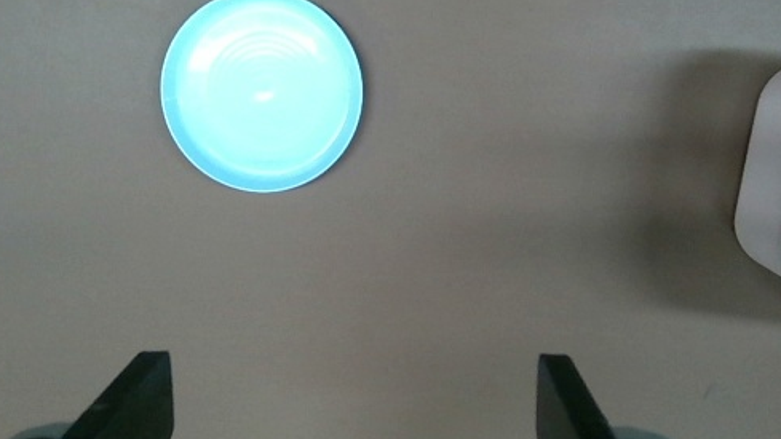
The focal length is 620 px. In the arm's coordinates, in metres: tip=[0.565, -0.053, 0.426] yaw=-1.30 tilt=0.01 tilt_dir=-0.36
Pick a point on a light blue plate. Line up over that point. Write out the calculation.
Light blue plate: at (262, 83)
Going straight down, the gripper lands at: (381, 183)
Offset right in the image ≈ -0.108 m
Offset up in the image ≈ 0.097 m
Image right, in the arm's axes = (cos(yaw), sin(yaw)) = (cos(-1.30), sin(-1.30)) = (0.267, -0.964)
Image up, in the arm's axes = (-sin(yaw), cos(yaw)) = (0.964, 0.267)
Move = offset right · image right + offset up · image up = -0.108 · (0.267, -0.964) + 0.097 · (0.964, 0.267) = (0.065, 0.130) m
Target = tip + move = (0.565, -0.053) + (0.065, 0.130) = (0.630, 0.077) m
Length of the move = √(0.065² + 0.130²) = 0.145 m
Lined up to begin with (within 0.02 m)? 0.145 ≥ 0.02, so no
